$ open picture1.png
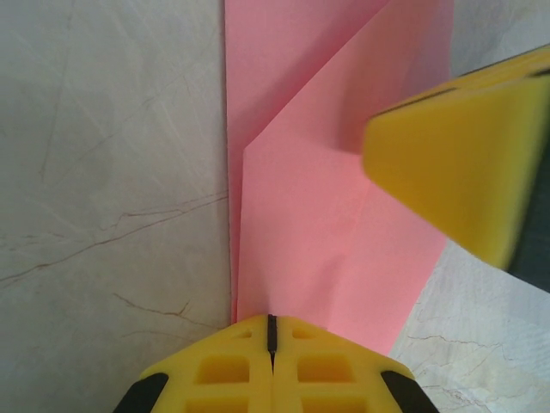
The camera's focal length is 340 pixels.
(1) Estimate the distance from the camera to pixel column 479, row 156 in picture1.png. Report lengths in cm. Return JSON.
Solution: {"value_cm": 6.2}
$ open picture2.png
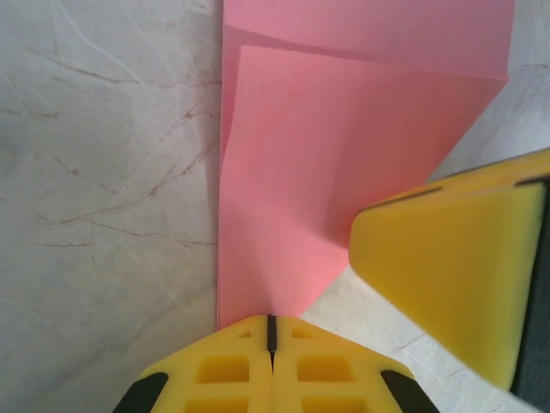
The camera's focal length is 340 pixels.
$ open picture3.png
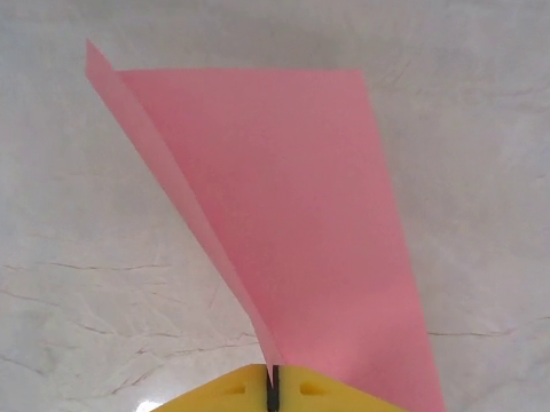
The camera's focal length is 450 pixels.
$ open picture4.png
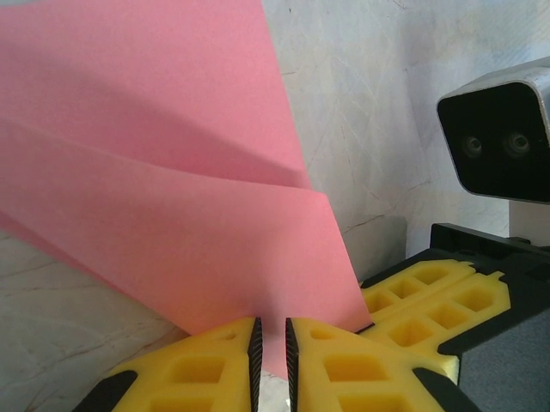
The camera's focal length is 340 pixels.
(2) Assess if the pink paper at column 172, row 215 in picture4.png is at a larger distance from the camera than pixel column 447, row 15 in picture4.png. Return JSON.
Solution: {"value": false}
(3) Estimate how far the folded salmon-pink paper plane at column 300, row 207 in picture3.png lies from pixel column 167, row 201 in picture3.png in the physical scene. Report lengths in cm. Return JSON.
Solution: {"value_cm": 4.8}
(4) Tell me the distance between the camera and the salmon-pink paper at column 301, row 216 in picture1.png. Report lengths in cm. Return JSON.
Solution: {"value_cm": 9.4}
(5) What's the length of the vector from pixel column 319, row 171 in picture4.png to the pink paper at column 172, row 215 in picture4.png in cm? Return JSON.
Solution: {"value_cm": 5.6}
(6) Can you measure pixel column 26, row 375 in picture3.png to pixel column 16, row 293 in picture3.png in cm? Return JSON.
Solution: {"value_cm": 3.2}
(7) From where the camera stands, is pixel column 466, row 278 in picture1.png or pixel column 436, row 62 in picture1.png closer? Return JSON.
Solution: {"value": "pixel column 436, row 62 in picture1.png"}
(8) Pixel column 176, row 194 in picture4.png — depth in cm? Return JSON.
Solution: {"value_cm": 7.1}
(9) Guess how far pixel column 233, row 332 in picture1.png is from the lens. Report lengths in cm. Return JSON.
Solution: {"value_cm": 8.0}
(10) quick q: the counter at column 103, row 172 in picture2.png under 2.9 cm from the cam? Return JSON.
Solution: {"value": false}
